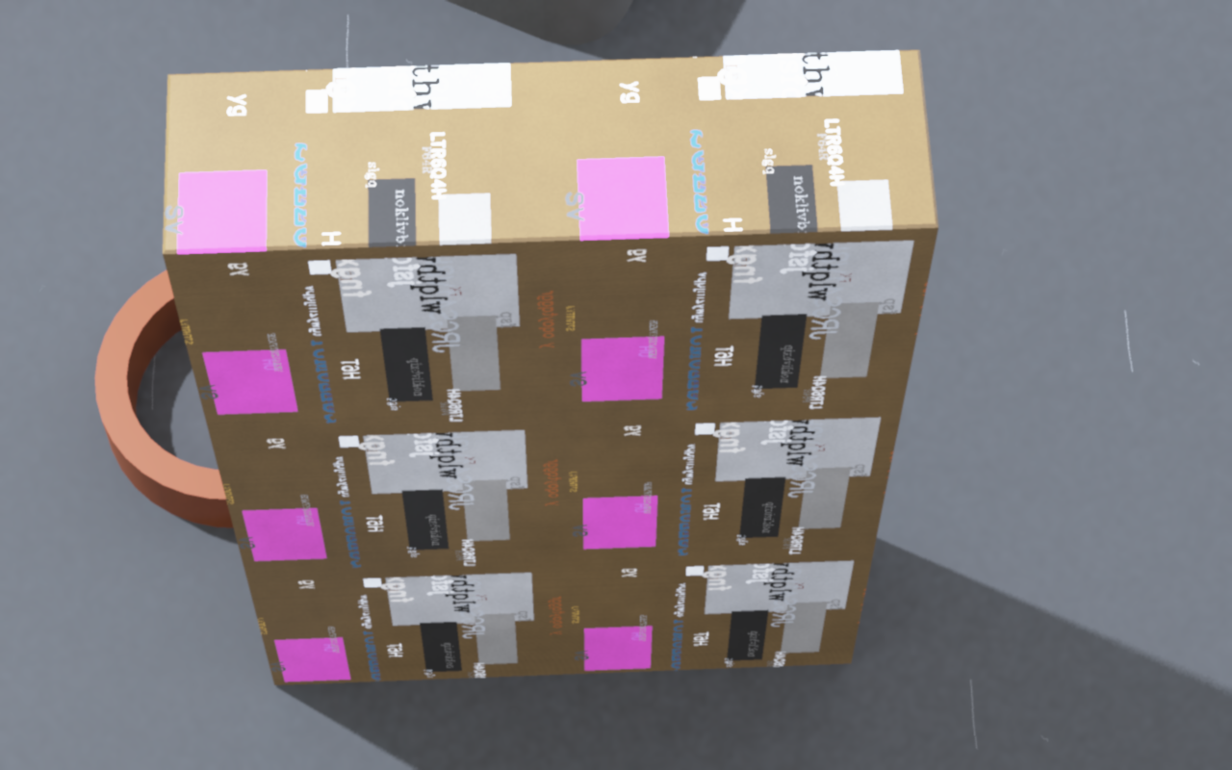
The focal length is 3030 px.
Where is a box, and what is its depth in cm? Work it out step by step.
Location: (552, 353)
Opposite edges: (196, 380), (911, 357)
Span in the image = √((911 − 196)² + (380 − 357)²) = 715 px
Physical span ≈ 19.7 cm
Depth = focal length × physical span / span in the image = 3030 × 19.7 / 715 = 83.5 cm
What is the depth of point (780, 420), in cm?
86.6
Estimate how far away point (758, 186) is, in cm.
77.6
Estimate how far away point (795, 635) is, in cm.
101.2
